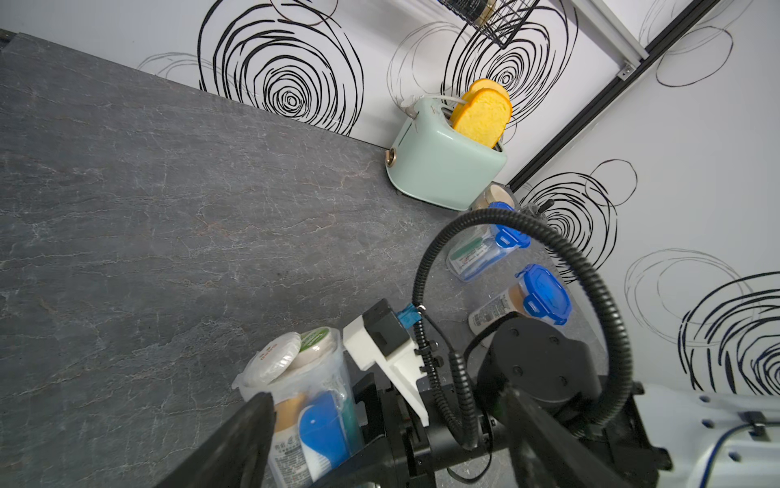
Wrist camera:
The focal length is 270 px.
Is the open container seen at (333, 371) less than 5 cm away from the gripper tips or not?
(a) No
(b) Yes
(a) No
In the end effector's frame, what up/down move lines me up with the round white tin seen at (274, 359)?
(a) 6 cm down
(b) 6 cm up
(a) 6 cm down
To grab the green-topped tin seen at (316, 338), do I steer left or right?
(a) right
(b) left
(b) left
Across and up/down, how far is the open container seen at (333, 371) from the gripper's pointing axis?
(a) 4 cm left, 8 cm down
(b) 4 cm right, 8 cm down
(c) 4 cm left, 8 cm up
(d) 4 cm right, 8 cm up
(a) 4 cm left, 8 cm down
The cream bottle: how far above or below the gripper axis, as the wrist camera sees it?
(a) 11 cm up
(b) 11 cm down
(b) 11 cm down
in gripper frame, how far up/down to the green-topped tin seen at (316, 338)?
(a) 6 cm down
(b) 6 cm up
(a) 6 cm down
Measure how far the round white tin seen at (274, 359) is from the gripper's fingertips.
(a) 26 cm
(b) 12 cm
(b) 12 cm
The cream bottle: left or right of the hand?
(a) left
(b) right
(a) left
